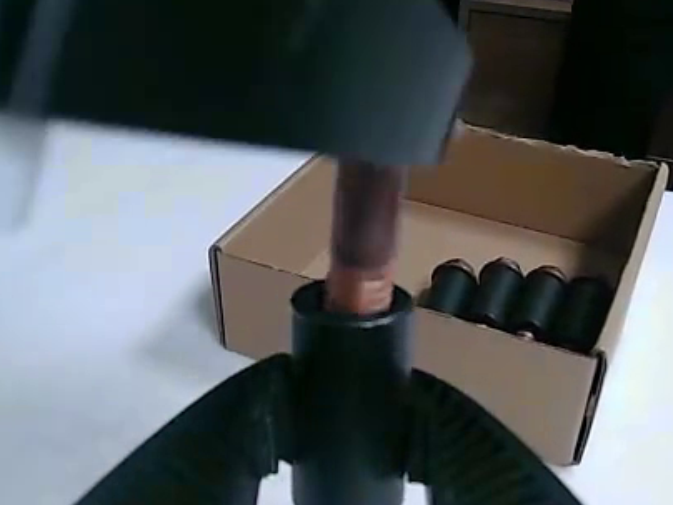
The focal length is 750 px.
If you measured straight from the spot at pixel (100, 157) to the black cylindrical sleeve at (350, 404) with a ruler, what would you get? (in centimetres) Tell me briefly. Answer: roughly 39.2 centimeters
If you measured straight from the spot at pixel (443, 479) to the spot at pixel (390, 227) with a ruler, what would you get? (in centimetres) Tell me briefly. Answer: roughly 3.9 centimeters
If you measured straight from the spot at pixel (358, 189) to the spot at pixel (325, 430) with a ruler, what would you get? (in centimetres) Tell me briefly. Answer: roughly 4.1 centimeters
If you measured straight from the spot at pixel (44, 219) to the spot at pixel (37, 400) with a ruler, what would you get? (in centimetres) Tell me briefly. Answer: roughly 14.3 centimeters
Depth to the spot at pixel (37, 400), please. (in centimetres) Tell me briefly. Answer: I'd estimate 30.0 centimeters.
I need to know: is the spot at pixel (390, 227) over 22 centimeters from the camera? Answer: no
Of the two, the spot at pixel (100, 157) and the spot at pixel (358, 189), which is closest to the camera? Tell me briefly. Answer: the spot at pixel (358, 189)
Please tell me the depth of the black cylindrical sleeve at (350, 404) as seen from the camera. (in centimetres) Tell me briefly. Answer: The depth is 12.2 centimeters.
